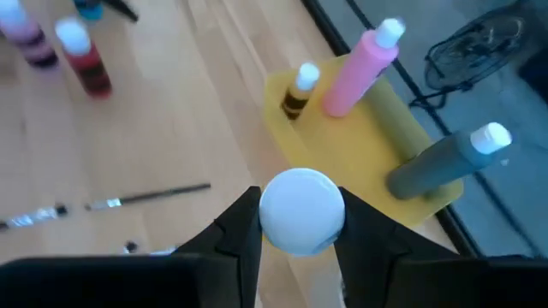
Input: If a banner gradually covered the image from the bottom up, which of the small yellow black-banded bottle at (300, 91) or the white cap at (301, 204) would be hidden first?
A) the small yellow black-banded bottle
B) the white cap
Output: B
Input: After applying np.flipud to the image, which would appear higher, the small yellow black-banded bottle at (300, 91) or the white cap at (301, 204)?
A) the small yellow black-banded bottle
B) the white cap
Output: B
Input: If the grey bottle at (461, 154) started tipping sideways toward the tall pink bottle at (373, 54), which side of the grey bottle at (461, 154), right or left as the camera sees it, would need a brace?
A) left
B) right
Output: A
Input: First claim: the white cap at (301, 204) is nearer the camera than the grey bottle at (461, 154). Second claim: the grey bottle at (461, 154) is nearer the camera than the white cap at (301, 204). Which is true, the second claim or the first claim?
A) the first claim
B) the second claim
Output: A
